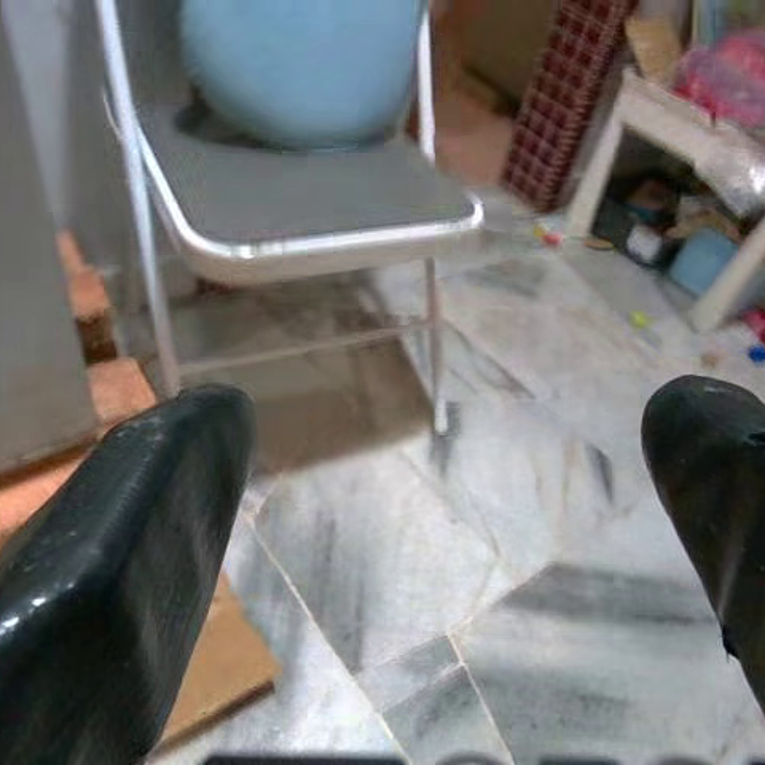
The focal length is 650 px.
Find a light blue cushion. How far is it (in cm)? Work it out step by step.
Location: (298, 72)
Opposite edges: (188, 74), (413, 74)
Apparent size = 413 - 188 = 225 px
True size ≈ 29.8 cm
Depth = focal length × true size / apparent size = 650 × 29.8 / 225 = 86.1 cm
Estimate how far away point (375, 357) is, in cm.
117.9
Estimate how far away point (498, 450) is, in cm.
109.1
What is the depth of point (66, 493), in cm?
6.5
